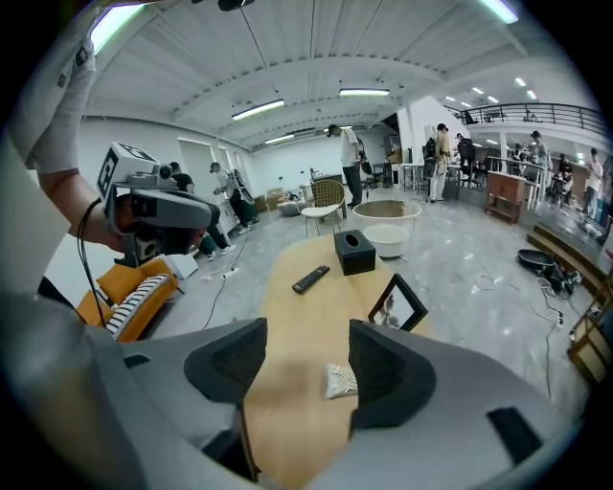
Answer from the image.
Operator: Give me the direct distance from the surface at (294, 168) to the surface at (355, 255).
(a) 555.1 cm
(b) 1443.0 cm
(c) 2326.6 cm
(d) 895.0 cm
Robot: a
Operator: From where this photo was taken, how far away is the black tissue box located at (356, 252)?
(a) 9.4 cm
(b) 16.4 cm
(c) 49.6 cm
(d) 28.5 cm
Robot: c
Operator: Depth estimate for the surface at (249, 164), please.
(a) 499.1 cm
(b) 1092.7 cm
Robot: a
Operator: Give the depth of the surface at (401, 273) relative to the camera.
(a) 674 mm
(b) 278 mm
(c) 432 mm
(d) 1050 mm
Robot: d
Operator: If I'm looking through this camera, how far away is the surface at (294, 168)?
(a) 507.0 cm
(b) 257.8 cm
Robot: a
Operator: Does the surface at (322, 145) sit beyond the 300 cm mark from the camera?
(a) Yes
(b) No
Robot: a
